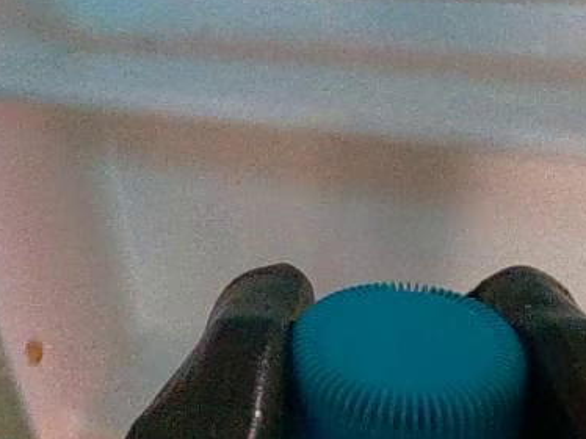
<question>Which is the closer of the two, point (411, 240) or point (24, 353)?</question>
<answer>Point (411, 240)</answer>
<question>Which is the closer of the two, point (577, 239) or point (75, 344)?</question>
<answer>Point (577, 239)</answer>
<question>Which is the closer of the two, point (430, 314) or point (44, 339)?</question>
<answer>Point (430, 314)</answer>
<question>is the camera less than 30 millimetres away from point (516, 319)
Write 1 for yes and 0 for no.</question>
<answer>0</answer>
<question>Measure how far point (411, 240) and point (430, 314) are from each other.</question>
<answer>199 millimetres</answer>
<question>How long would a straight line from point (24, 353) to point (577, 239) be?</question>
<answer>277 millimetres</answer>
